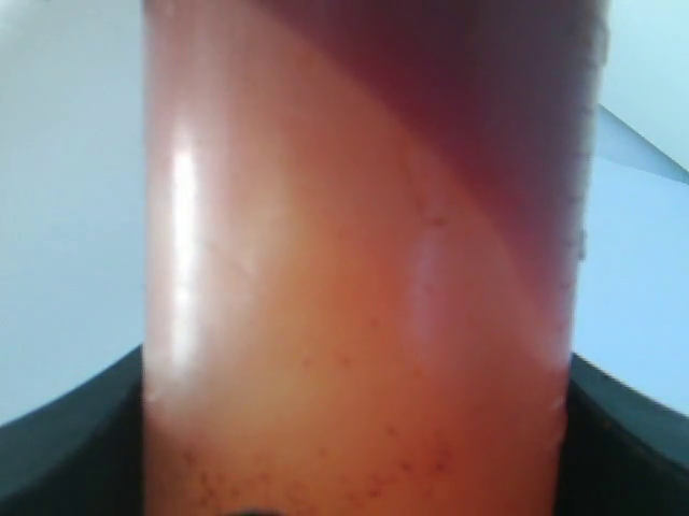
Question: From the camera's point of view, is the spot at pixel (646, 362) or the spot at pixel (294, 100) farther away?
Answer: The spot at pixel (646, 362)

Question: camera to the spot at pixel (238, 115) distance pls
[mm]
Answer: Approx. 69 mm

Question: Estimate the distance that separates the spot at pixel (253, 442) and the spot at pixel (294, 100). [mm]
Answer: Approx. 47 mm

